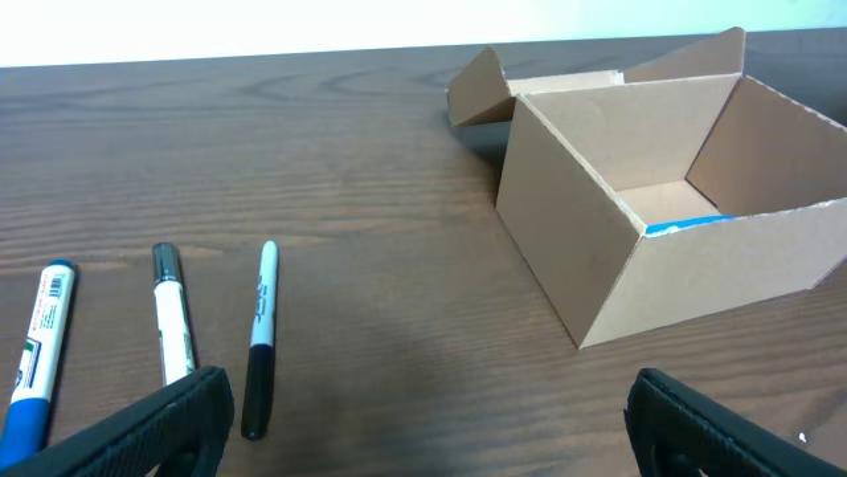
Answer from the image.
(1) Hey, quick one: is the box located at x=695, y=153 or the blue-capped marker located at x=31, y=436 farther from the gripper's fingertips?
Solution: The box
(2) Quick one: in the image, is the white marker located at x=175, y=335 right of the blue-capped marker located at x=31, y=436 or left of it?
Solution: Right
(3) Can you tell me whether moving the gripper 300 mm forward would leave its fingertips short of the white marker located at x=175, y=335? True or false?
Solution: False
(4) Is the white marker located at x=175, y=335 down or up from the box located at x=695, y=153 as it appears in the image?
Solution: Down
